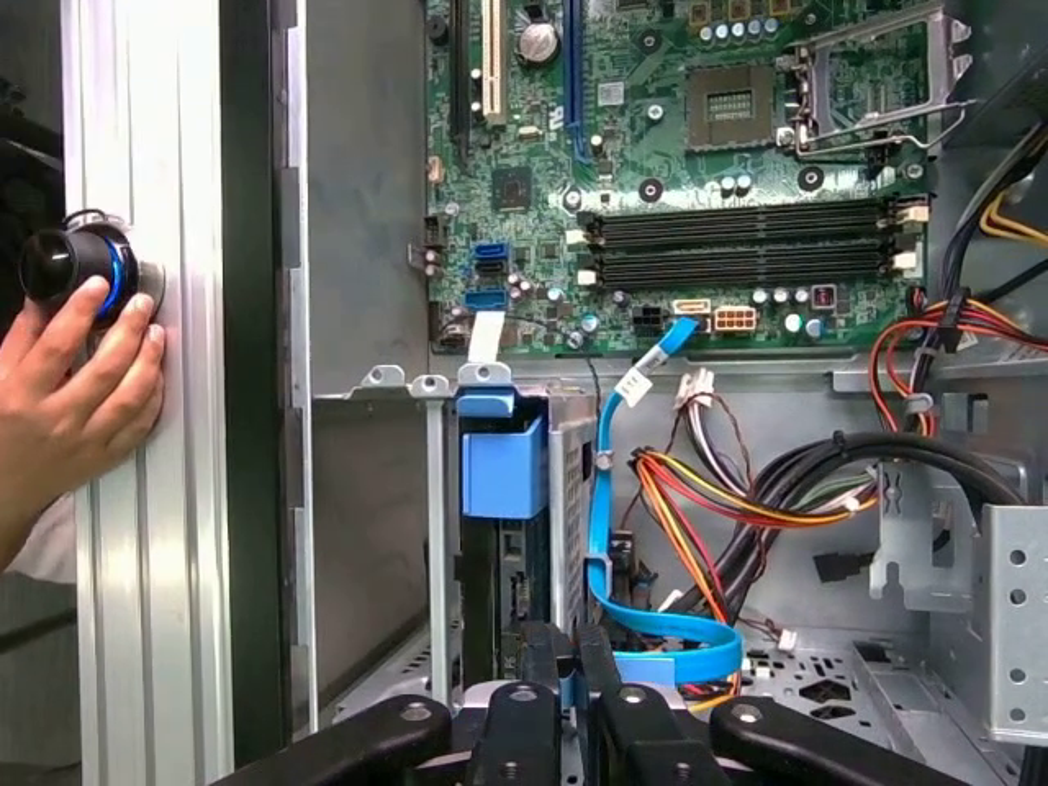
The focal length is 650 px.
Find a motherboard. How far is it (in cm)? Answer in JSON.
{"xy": [649, 162], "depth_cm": 32.3}
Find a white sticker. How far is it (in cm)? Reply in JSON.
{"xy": [634, 385], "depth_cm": 27.9}
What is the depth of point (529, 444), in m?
0.198
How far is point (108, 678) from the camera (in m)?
0.436
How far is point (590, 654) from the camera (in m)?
0.137
